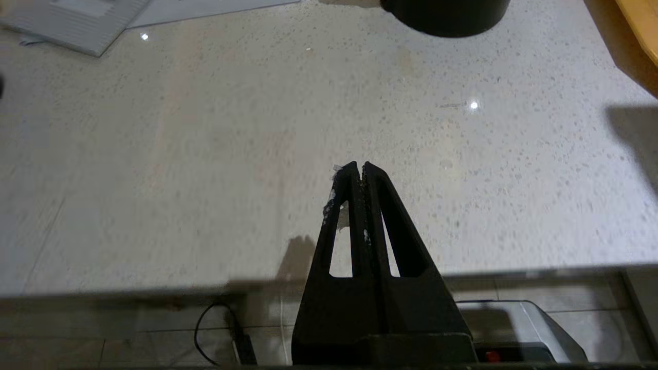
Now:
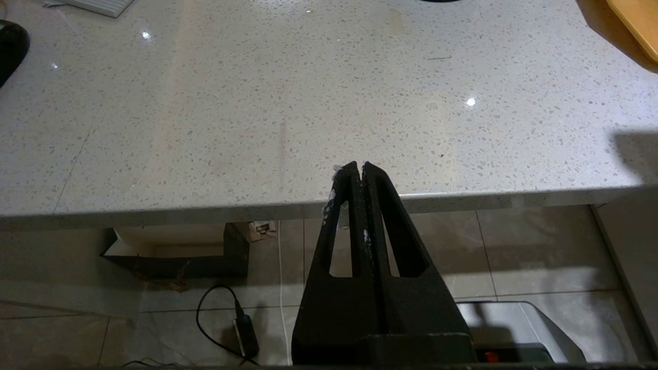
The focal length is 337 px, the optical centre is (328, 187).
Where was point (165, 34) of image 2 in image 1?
[152, 77]
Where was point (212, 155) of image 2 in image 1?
[202, 224]
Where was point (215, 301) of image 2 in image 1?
[214, 320]
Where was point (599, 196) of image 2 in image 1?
[635, 270]
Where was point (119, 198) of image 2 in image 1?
[97, 277]
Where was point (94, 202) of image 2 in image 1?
[70, 282]
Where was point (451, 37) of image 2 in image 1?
[466, 80]
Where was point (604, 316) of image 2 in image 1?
[614, 336]
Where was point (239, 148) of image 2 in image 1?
[232, 216]
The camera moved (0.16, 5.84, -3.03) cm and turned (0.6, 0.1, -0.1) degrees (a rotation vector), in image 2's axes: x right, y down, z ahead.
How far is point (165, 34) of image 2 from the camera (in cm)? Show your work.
Match in image 1: (152, 77)
Lens distortion: small
Without the rotation = (152, 77) rotated by (-0.6, -0.1, 0.1) degrees = (152, 80)
Parallax in y = 80 - 34 = 46 px
Pixels from centre = 80 - 187 = -107 px
Depth = (focal length · move down - pixels from centre · move ahead) / parallax = (337 · 5.84 - (-107) · (-3.03)) / 46 = (1968.08 - 324.21) / 46 = 1643.87 / 46 = 35.7 cm
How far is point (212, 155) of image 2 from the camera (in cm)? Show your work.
Match in image 1: (202, 224)
Lens distortion: small
Without the rotation = (202, 224) rotated by (-0.6, -0.1, 0.1) degrees = (201, 227)
Parallax in y = 227 - 155 = 72 px
Pixels from centre = 227 - 187 = 40 px
Depth = (focal length · move down - pixels from centre · move ahead) / parallax = (337 · 5.84 - 40 · (-3.03)) / 72 = (1968.08 - (-121.2)) / 72 = 2089.28 / 72 = 29.0 cm
